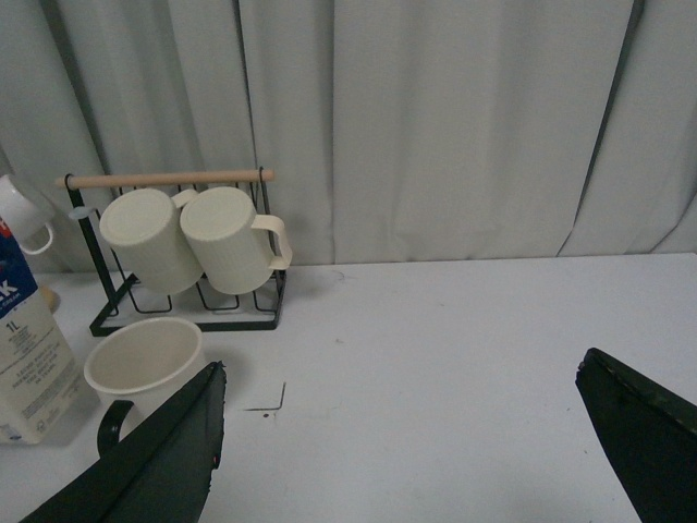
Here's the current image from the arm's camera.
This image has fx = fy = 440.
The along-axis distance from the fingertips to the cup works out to 23.0cm.
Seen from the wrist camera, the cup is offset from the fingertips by 20.2cm left.
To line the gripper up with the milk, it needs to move 25.9cm left.
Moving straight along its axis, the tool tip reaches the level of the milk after 18.0cm.
